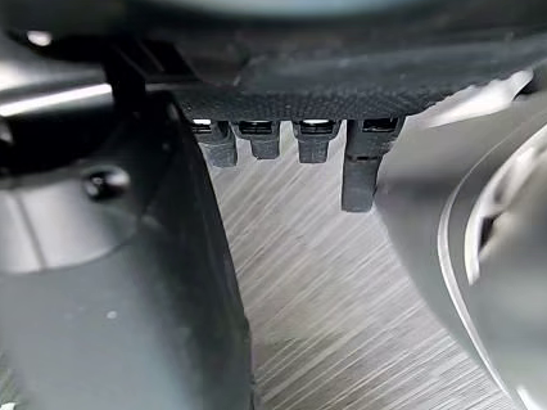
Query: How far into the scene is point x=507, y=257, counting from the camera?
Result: 9.4 centimeters
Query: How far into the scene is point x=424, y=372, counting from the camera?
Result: 64.8 centimeters
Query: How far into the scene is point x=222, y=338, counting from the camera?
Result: 5.9 centimeters
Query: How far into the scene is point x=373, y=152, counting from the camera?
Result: 13.1 centimeters
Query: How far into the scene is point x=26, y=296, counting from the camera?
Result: 4.6 centimeters
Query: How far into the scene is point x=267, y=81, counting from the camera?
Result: 6.6 centimeters
